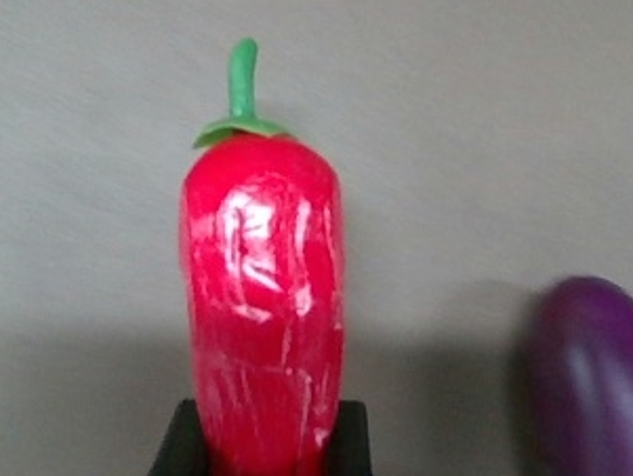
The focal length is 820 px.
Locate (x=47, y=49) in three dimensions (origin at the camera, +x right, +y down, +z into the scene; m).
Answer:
(-0.065, -0.045, 0.192)

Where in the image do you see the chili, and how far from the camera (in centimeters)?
(261,310), 13.3 centimeters

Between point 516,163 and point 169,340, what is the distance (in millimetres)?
94

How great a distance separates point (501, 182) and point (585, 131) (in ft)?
0.085

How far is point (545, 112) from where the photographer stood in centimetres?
20.3

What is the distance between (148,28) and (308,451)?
110 mm

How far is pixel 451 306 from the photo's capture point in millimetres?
200

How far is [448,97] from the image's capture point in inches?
7.92

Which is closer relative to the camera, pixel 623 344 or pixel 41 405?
pixel 623 344

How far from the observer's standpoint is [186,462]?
0.141 metres

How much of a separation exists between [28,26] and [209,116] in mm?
49

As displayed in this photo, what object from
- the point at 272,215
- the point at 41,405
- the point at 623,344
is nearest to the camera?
the point at 272,215

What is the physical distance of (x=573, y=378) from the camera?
0.564ft

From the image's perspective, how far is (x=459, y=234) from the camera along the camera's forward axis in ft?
0.658

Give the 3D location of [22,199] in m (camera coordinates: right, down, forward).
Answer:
(-0.069, -0.009, 0.191)

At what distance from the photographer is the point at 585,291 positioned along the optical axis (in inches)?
7.06

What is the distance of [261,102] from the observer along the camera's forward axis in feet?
0.645

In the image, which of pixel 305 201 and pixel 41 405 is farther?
pixel 41 405
